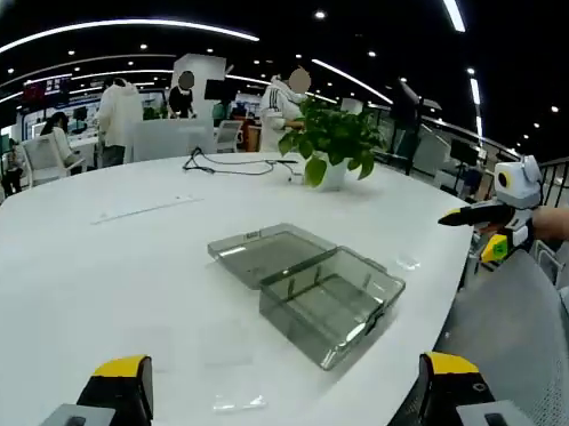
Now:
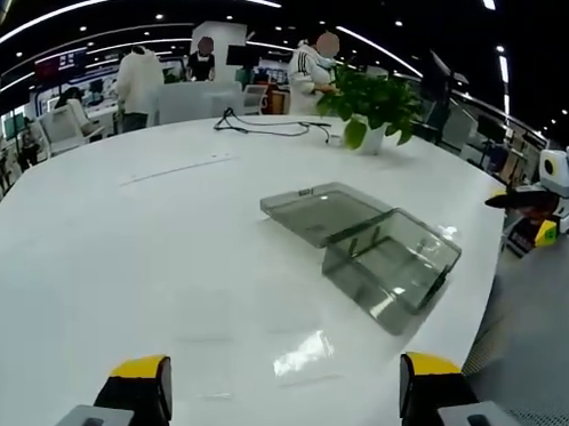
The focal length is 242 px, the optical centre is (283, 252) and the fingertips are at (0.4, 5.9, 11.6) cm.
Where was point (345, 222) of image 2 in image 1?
[286, 262]
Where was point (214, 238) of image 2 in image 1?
[165, 279]
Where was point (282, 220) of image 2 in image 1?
[225, 264]
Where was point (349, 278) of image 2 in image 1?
[280, 318]
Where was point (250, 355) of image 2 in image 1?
[189, 386]
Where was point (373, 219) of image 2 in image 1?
[314, 259]
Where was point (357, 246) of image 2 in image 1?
[295, 286]
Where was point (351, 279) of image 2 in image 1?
[282, 319]
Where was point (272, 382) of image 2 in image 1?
[206, 410]
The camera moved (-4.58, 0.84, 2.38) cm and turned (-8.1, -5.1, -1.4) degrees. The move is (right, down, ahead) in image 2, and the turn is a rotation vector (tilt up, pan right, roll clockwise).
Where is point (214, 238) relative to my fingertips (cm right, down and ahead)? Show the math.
Match in image 1: (165, 279)
Lens distortion: too large to triangulate
Depth ≈ 29.5 cm
Right of the camera ≈ -8.7 cm
Down from the camera ≈ -1.8 cm
Offset = (right, down, depth) - fingertips = (-8.7, -1.8, 29.5) - (0.4, 5.9, 11.6) = (-9.1, -7.7, 17.9) cm
Between the fingers? no
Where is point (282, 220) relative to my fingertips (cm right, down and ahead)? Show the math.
Match in image 1: (225, 264)
Lens distortion: small
Corrected for the turn = (225, 264) rotated by (8.1, 5.1, 1.4) degrees = (247, 229)
Disparity in x = 247 - 282 = -35 px
Pixels from centre = 247 - 283 = -36 px
Depth = (focal length * move right - pixels from centre * move ahead) / disparity = (242 * (-4.58) - (-36) * 2.38) / (-35) = (-1108.36 - (-85.68)) / (-35) = -1022.68 / (-35) = 29.2 cm
Right of the camera = (x - centre x) * depth / focal length = (282 - 283) * 29.2 / 242 = -0.1 cm
Down from the camera = (y - centre y) * depth / focal length = (220 - 252) * 29.2 / 242 = -3.9 cm
Offset = (right, down, depth) - fingertips = (-0.1, -3.9, 29.2) - (0.4, 5.9, 11.6) = (-0.5, -9.8, 17.6) cm
Between the fingers? no
